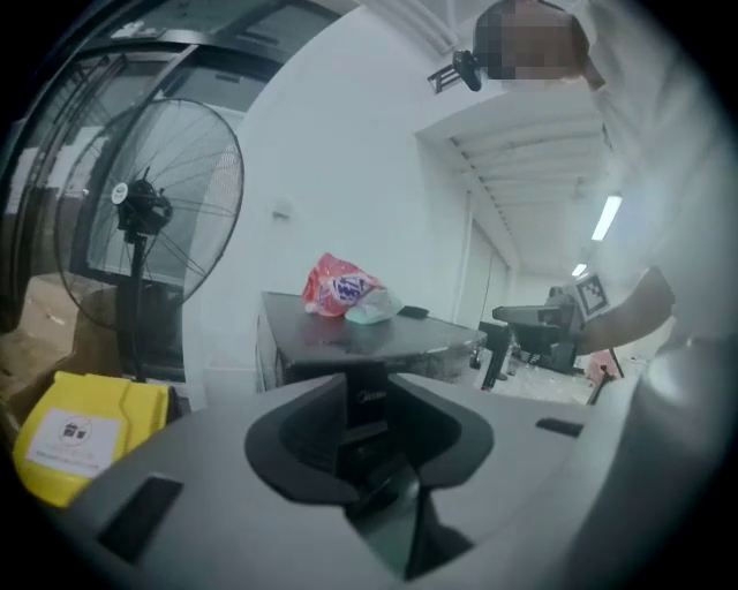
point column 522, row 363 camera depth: 3.69 m
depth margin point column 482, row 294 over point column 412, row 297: 1.69 m
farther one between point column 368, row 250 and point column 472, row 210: point column 472, row 210
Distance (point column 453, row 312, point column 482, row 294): 1.75 m
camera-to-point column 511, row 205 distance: 2.21 m
